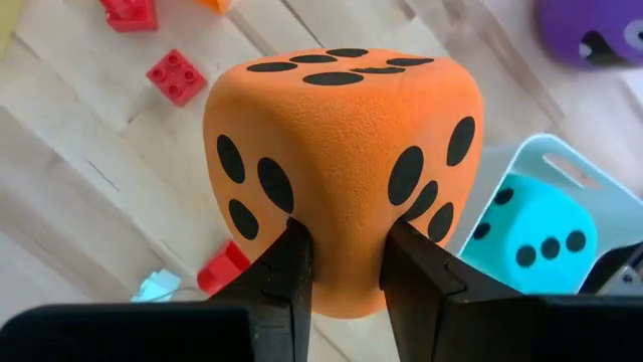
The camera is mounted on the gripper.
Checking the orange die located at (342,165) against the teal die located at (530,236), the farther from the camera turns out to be the teal die.
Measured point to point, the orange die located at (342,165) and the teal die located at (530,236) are 9 inches apart.
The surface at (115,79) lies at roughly 10 inches from the camera.
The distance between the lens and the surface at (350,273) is 4 inches.
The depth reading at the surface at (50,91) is 10 inches.
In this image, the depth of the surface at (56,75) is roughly 10 inches.
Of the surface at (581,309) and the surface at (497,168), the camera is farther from the surface at (497,168).
